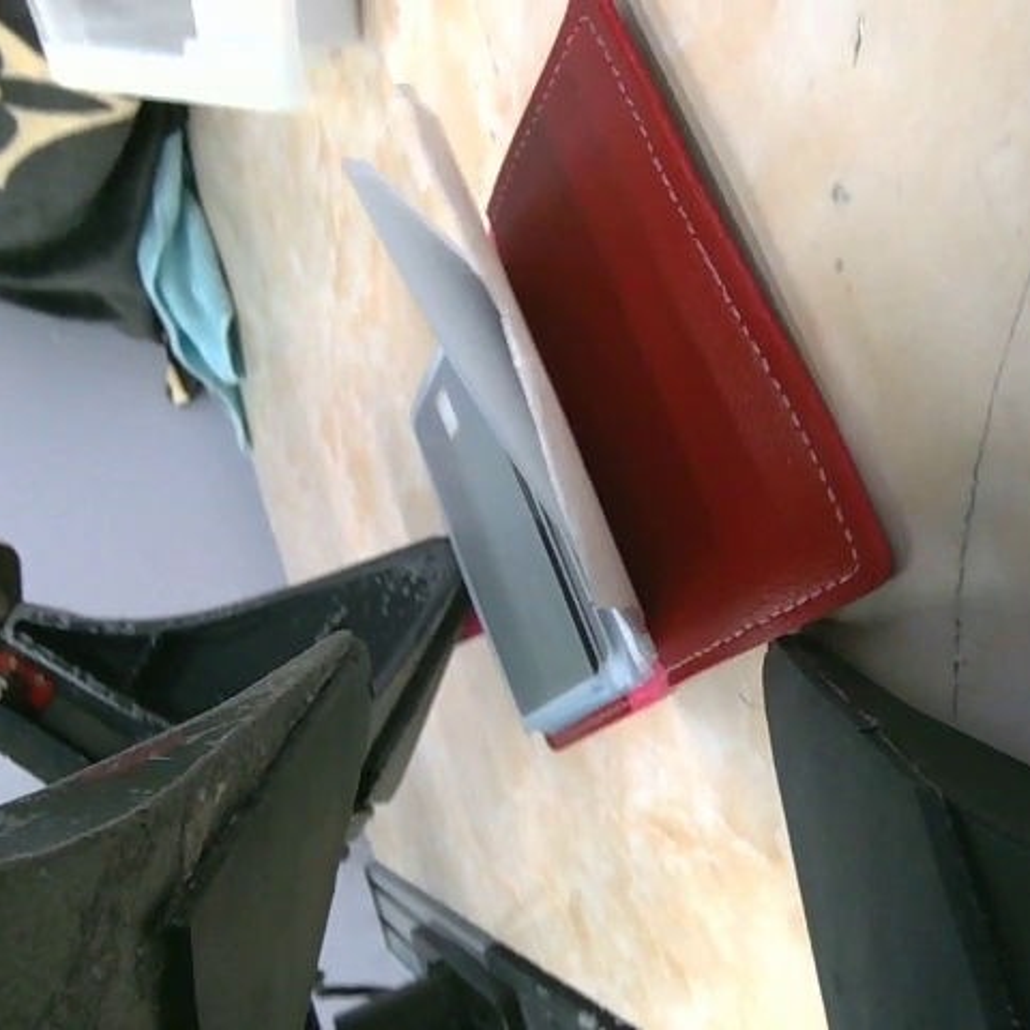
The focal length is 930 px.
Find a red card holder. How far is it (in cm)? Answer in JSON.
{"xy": [728, 488], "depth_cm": 14.8}
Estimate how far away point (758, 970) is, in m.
0.192
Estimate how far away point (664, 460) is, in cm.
16.3
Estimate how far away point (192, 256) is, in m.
0.621
